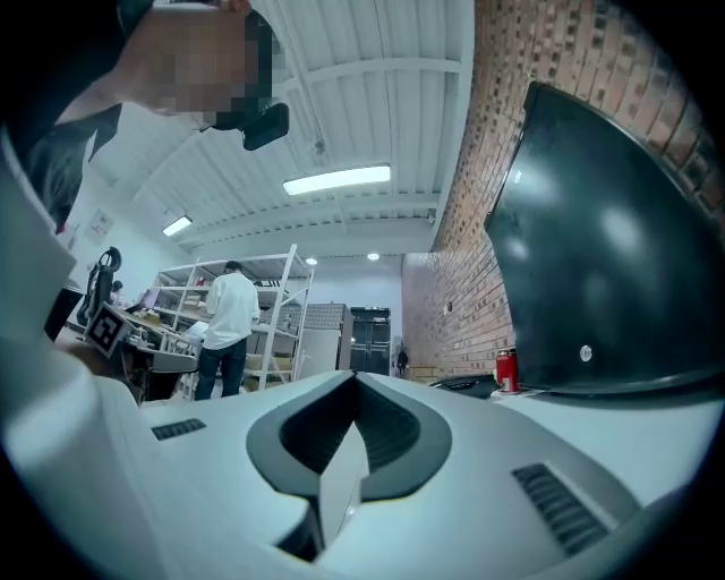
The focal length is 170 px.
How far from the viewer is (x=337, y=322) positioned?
9.701 feet

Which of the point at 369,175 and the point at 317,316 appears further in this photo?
the point at 317,316

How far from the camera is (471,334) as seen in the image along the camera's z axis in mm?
1192

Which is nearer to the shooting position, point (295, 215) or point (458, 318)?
point (458, 318)

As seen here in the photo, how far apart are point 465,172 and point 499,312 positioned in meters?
1.141

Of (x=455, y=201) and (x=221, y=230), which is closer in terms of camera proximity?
(x=455, y=201)

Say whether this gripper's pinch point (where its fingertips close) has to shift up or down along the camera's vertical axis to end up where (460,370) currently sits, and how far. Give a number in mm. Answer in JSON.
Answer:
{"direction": "down", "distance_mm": 693}

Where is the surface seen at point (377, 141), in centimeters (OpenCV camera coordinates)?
(20.3, -158.7, 149.7)

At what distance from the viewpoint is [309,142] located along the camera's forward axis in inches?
50.06

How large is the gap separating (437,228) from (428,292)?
103.7cm

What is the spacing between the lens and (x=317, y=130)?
136.2 centimetres

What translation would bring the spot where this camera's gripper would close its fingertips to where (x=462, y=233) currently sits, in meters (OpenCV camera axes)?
(0.926, -0.540, 1.239)

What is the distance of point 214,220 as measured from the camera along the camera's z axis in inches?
103.52

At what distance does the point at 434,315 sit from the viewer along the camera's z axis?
2271mm

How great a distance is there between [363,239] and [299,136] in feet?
5.139

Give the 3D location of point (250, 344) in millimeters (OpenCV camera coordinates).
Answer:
(-2370, 1233, 3309)

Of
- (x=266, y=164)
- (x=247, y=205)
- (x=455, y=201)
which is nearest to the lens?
(x=455, y=201)

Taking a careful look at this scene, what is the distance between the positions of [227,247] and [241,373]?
10.166 ft

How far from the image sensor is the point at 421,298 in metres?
3.098

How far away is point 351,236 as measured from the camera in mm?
2539

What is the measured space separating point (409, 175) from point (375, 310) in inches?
211.64

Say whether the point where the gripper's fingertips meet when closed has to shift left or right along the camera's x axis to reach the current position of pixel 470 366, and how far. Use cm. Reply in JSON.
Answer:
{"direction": "right", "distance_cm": 89.9}

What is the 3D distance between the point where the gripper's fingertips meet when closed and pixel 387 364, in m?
6.743

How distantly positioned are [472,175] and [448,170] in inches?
21.70

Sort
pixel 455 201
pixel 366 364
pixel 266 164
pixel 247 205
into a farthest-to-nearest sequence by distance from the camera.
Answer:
pixel 366 364 → pixel 247 205 → pixel 266 164 → pixel 455 201

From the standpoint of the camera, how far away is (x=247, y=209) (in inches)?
96.20

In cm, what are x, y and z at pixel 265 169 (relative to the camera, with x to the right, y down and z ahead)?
(-122.6, -157.5, 182.3)
